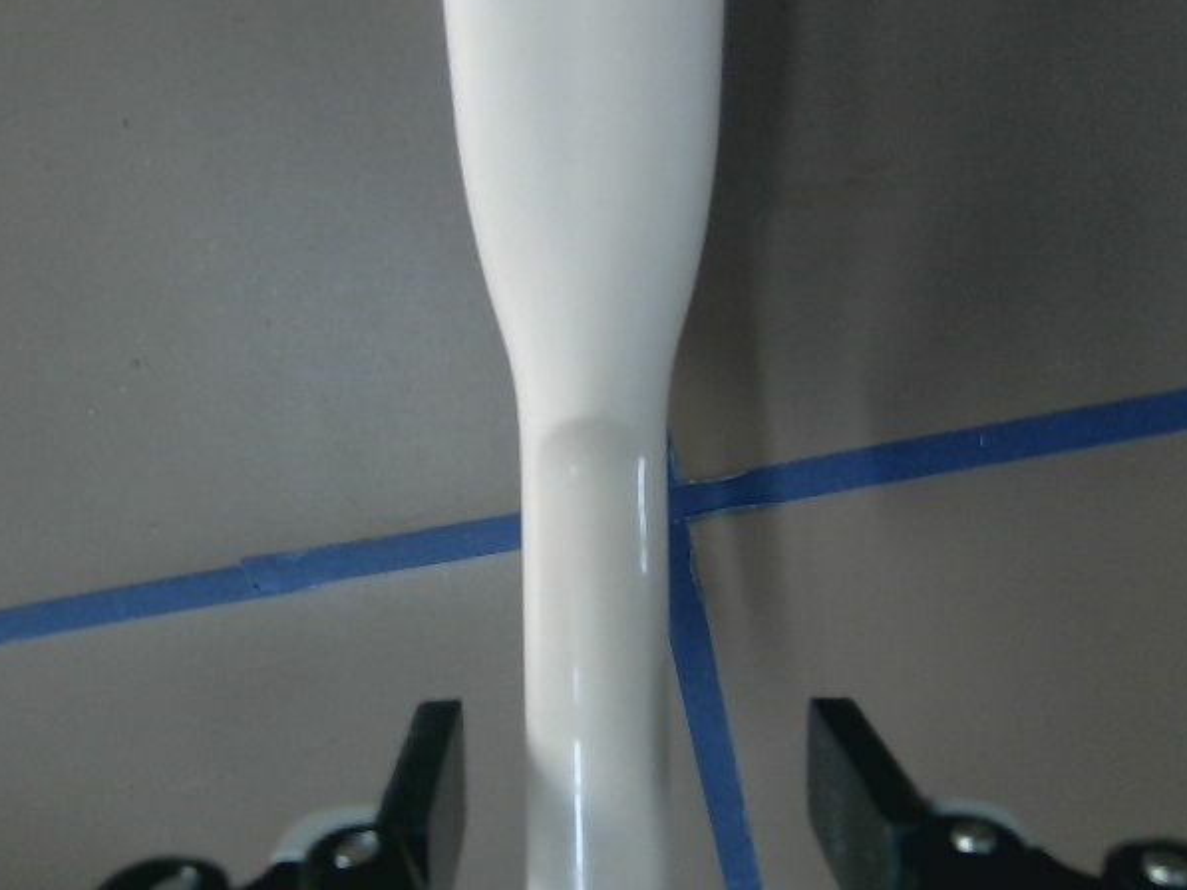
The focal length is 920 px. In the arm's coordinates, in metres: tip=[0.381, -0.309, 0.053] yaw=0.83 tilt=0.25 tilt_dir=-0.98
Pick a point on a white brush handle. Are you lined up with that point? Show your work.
White brush handle: at (583, 36)
Going straight down, the gripper lands at: (636, 752)
Gap right in the image ~ -0.008 m
Gap up in the image ~ 0.116 m
Image right, in the arm's axes = (cos(yaw), sin(yaw)) = (cos(0.83), sin(0.83)) = (0.675, 0.738)
Image up, in the arm's axes = (-sin(yaw), cos(yaw)) = (-0.738, 0.675)
Move = gap right * image right + gap up * image up = -0.008 * (0.675, 0.738) + 0.116 * (-0.738, 0.675) = (-0.091, 0.072) m
Target = tip + move = (0.381, -0.309) + (-0.091, 0.072) = (0.290, -0.237) m
Length of the move = sqrt((-0.091)**2 + 0.072**2) = 0.116 m
Lined up (within 0.02 m)? 0.116 >= 0.02, so no
